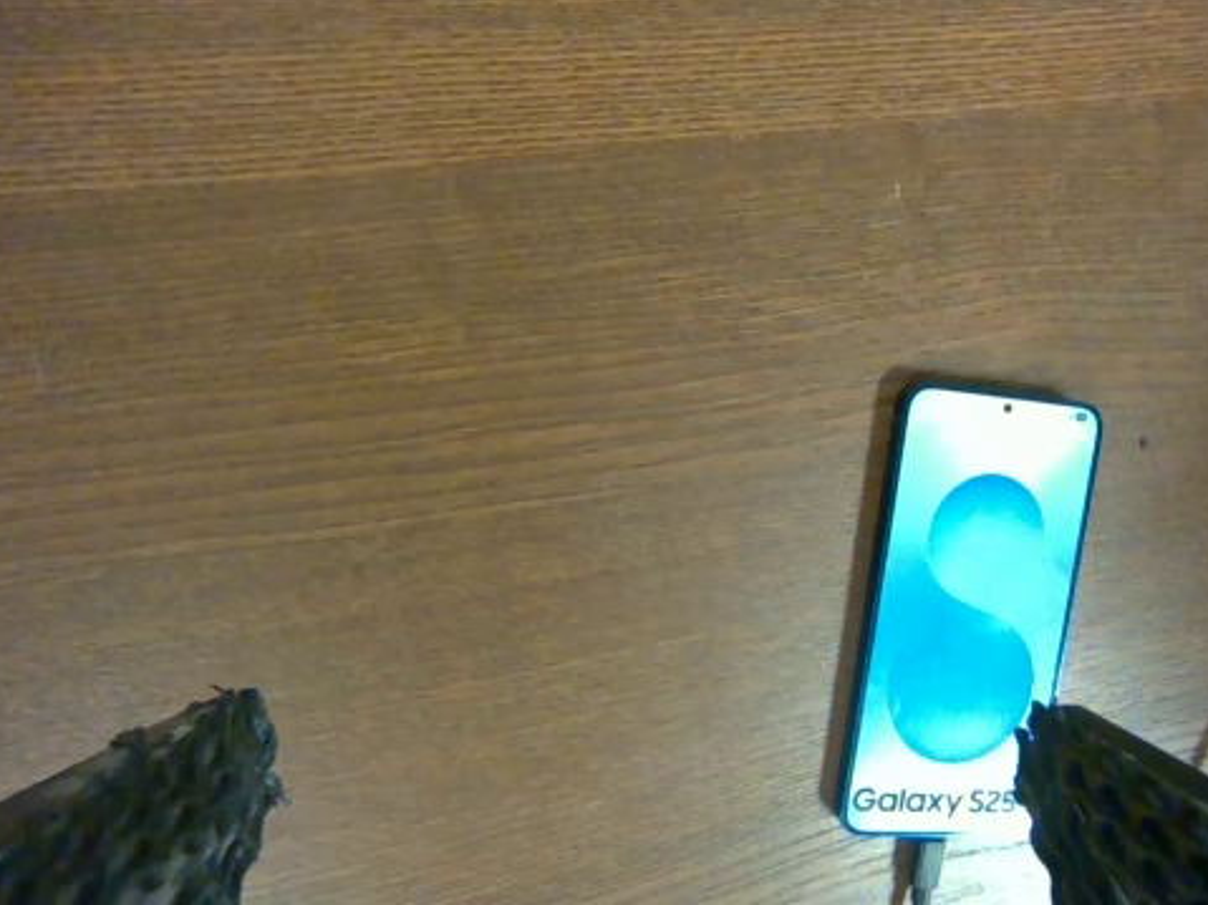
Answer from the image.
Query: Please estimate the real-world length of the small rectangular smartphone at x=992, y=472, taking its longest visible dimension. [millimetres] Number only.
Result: 157
